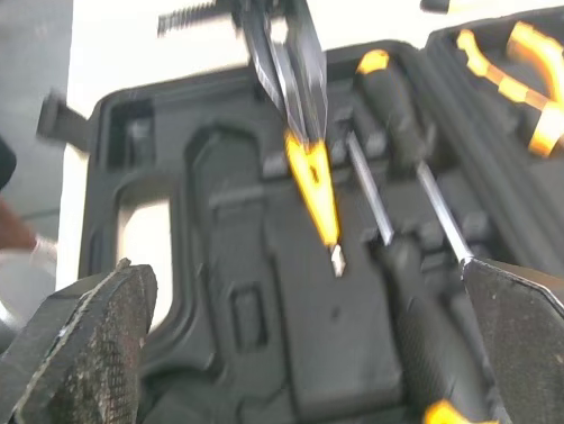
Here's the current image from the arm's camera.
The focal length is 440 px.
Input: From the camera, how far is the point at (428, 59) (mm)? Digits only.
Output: 256
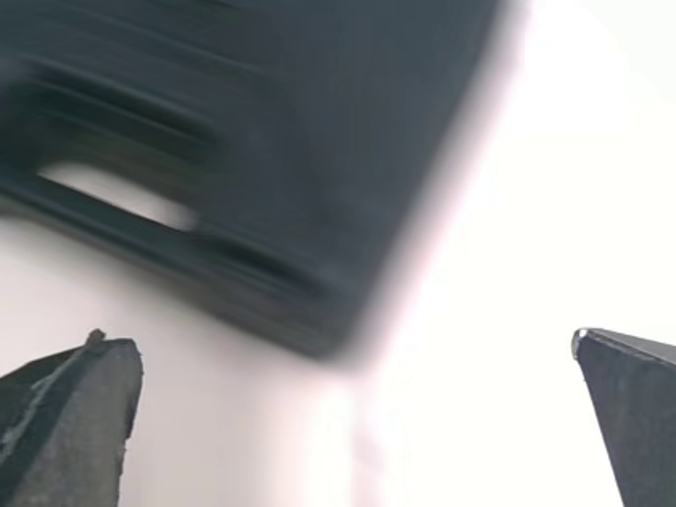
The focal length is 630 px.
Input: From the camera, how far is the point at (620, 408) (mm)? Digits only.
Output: 87
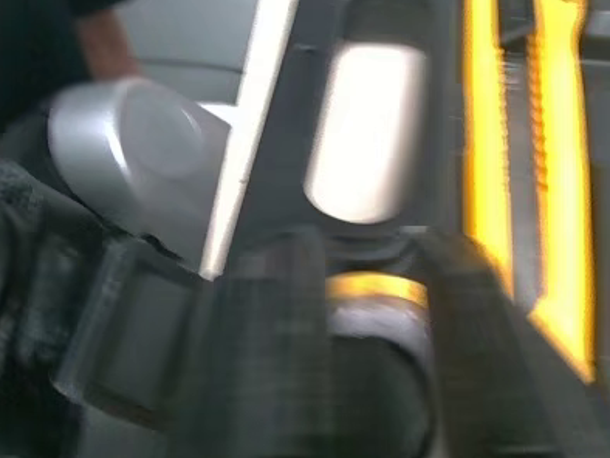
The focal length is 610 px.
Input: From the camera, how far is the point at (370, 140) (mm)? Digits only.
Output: 174
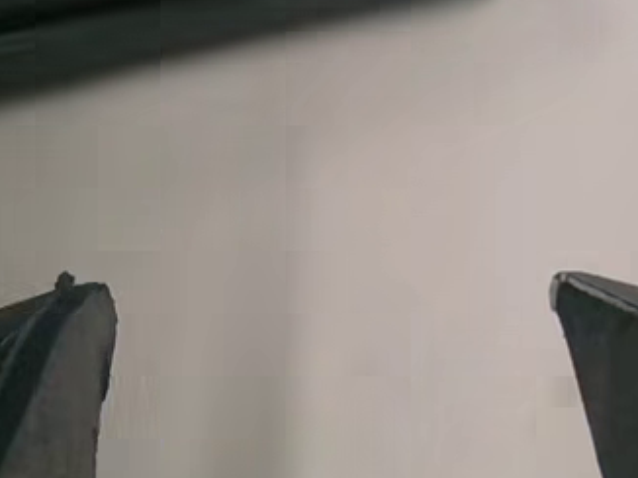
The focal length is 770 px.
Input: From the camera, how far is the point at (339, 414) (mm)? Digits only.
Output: 165
